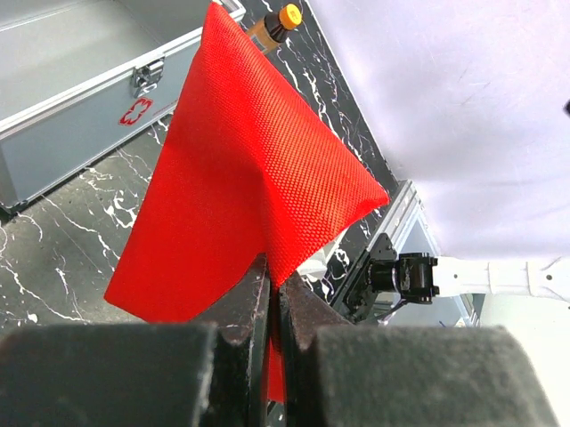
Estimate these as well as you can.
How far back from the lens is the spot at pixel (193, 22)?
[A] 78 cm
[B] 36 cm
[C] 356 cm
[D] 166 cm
B

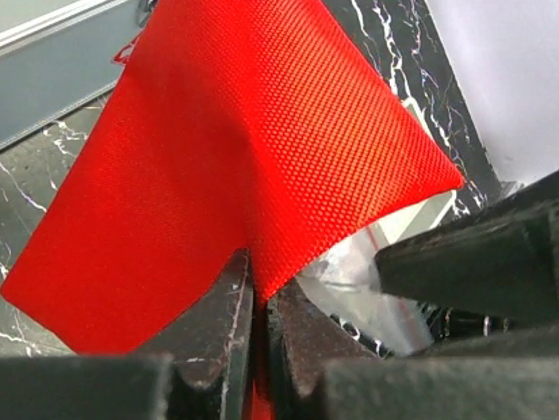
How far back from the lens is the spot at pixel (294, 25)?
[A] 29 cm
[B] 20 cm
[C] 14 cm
C

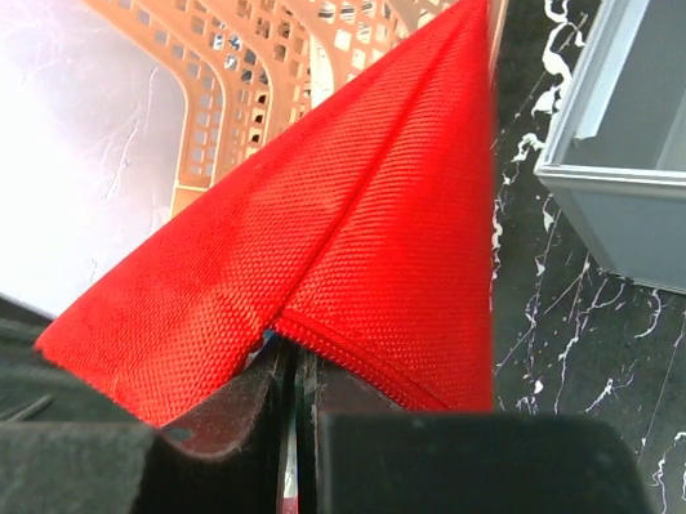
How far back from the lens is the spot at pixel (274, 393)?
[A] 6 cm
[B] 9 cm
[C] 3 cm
B

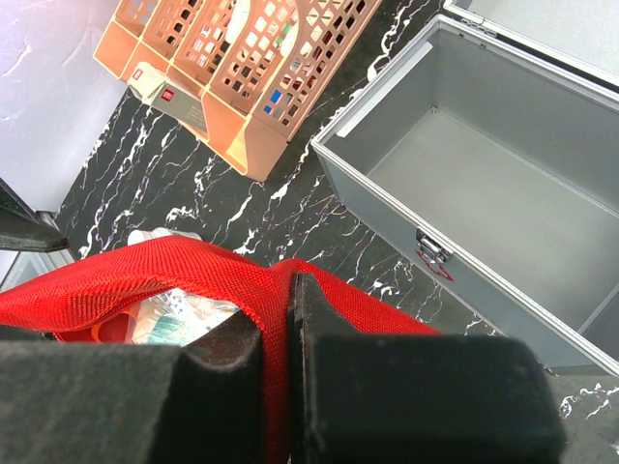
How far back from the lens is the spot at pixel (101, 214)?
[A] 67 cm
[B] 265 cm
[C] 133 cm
A

